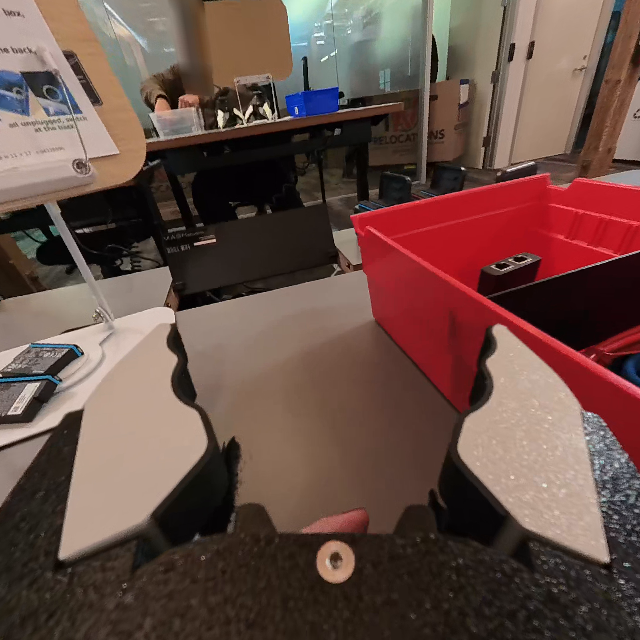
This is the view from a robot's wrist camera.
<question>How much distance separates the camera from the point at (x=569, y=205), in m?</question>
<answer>Around 0.300 metres.</answer>
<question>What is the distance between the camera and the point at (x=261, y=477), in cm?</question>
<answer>Approximately 19.8 centimetres.</answer>
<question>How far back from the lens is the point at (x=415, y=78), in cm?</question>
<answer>It's 350.6 centimetres away.</answer>
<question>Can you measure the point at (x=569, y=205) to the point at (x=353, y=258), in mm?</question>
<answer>253 millimetres</answer>
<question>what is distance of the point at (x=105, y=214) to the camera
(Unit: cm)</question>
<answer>It's 147.0 centimetres away.</answer>
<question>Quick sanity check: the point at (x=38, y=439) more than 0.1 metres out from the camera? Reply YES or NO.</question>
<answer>YES.</answer>
